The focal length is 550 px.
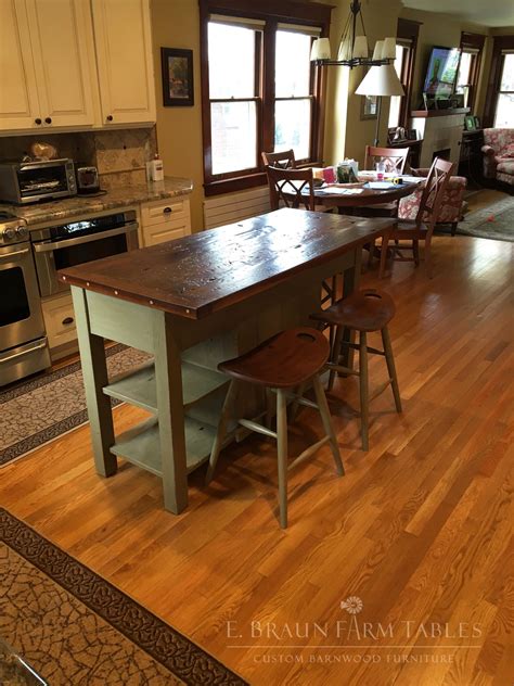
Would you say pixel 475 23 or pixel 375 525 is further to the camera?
pixel 475 23

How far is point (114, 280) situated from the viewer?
1951 mm

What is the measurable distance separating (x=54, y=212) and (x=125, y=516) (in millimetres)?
1807

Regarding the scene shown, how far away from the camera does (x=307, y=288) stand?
255cm

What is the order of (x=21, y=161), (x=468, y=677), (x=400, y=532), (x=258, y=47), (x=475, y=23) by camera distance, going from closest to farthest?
(x=468, y=677) < (x=400, y=532) < (x=21, y=161) < (x=258, y=47) < (x=475, y=23)

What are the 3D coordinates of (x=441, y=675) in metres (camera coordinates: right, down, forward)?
(0.53, 0.95, 1.57)

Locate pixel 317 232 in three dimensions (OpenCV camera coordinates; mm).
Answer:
(287, -524, 2613)

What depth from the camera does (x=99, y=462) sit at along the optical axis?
7.75 feet

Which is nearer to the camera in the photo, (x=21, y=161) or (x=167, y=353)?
(x=167, y=353)

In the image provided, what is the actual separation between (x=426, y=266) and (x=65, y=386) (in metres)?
3.42

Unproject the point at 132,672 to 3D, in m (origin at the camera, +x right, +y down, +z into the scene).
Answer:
(-0.35, 0.94, 1.57)

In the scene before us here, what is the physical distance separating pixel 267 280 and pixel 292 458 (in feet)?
3.02

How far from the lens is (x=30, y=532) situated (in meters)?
2.07

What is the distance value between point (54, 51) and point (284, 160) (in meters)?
2.59

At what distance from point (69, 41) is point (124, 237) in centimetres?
116

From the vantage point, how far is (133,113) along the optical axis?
3.73 m

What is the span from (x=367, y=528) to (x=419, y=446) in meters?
0.63

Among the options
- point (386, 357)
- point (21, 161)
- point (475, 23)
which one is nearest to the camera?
point (386, 357)

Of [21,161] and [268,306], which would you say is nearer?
[268,306]

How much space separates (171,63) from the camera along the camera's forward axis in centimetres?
416

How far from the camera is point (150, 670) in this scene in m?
1.57

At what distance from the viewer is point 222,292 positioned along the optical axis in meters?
1.84

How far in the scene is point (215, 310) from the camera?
5.84 ft
